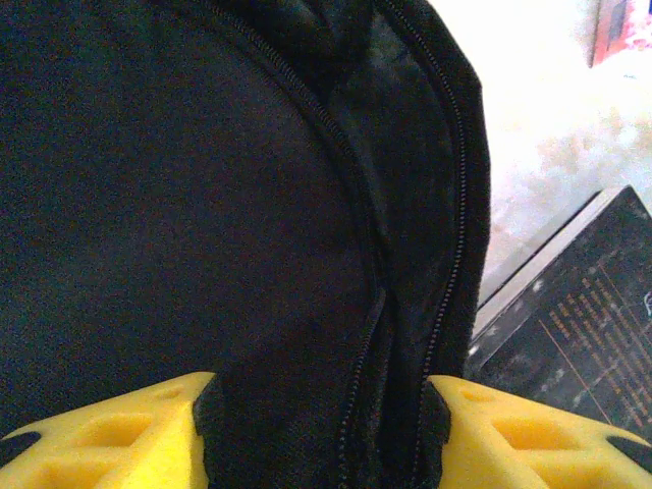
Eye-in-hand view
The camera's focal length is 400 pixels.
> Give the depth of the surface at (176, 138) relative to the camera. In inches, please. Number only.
6.2
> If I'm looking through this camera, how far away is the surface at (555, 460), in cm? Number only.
5.9
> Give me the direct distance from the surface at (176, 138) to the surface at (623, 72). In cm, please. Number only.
28.4
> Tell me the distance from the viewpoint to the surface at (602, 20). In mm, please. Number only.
260
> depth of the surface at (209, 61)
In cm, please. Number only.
16.0
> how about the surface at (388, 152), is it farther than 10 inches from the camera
no
